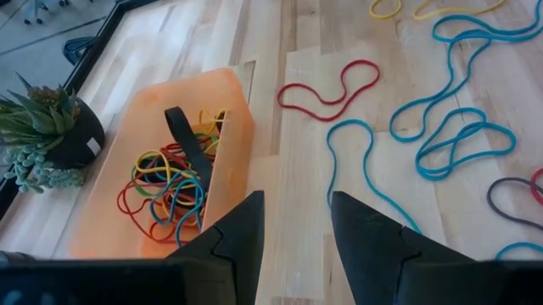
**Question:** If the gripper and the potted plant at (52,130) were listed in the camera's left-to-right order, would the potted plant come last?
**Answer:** no

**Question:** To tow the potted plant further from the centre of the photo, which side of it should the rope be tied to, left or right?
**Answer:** left

